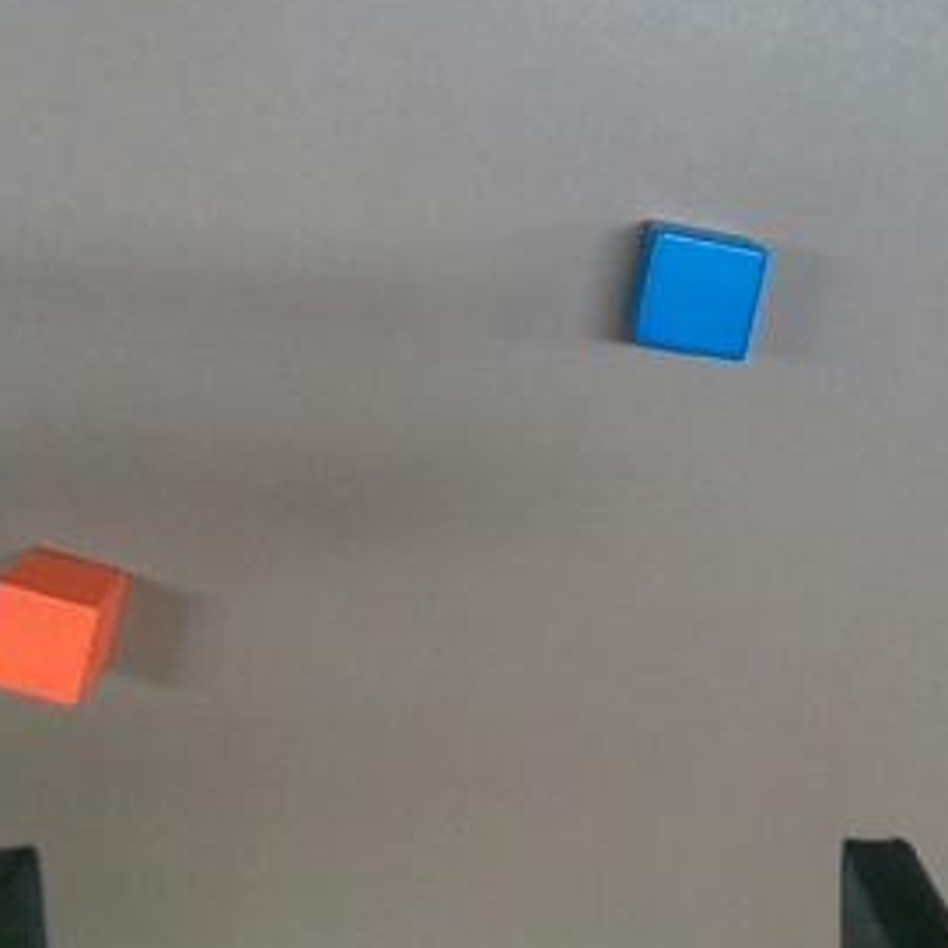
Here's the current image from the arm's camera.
Question: If a tool sweeps the small matte crimson red cube located at (54, 610) leftward in the camera image, does the small matte crimson red cube located at (54, 610) get closer to the blue block located at (701, 281)?
Answer: No

Question: Would a left-to-right scan of this photo reach the small matte crimson red cube located at (54, 610) before the blue block located at (701, 281)?
Answer: Yes

